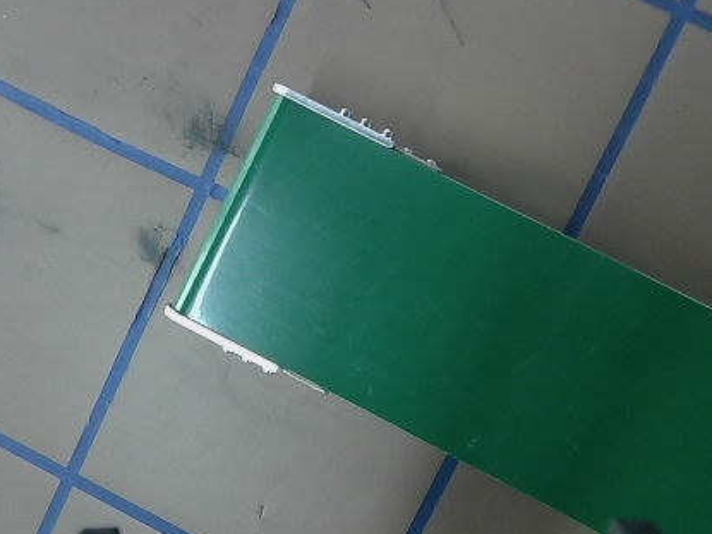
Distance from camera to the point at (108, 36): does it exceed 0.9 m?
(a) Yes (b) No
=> b
